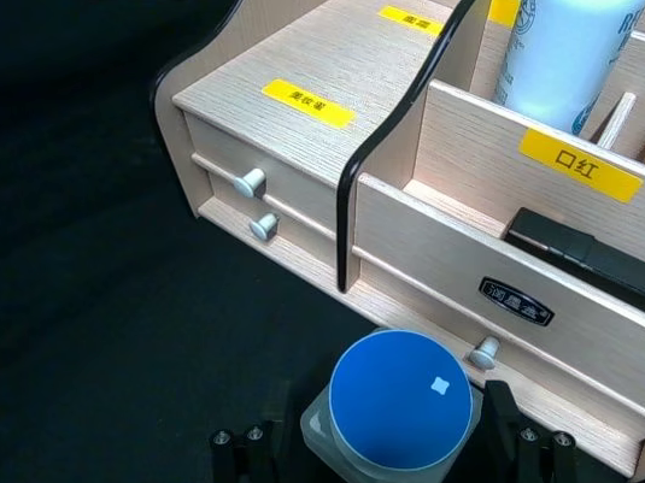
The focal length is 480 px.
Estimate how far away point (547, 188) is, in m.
0.211
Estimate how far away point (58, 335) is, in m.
0.240
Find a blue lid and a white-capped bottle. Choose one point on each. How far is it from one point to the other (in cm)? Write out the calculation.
Blue lid: at (399, 390), depth ~ 17.6 cm
White-capped bottle: at (581, 7), depth ~ 16.4 cm
Offset in the image plane ~ 15.1 cm
Depth offset = 17.6 - 16.4 = 1.2 cm
Straight-line distance = sqrt(offset in the image plane**2 + depth offset**2) = sqrt(15.1**2 + 1.2**2) = 15.1 cm
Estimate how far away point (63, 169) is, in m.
0.312
